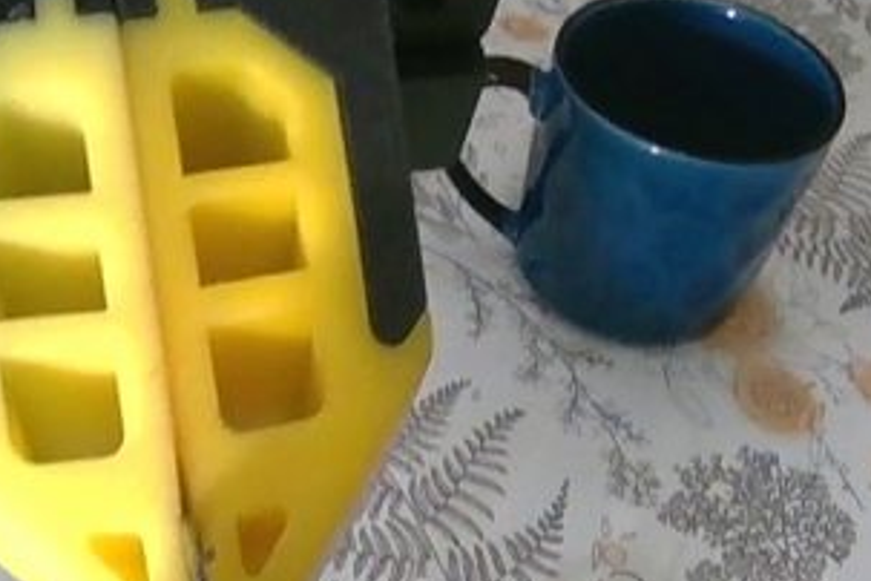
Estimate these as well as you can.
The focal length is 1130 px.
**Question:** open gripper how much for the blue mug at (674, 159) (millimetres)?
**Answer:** 89 mm

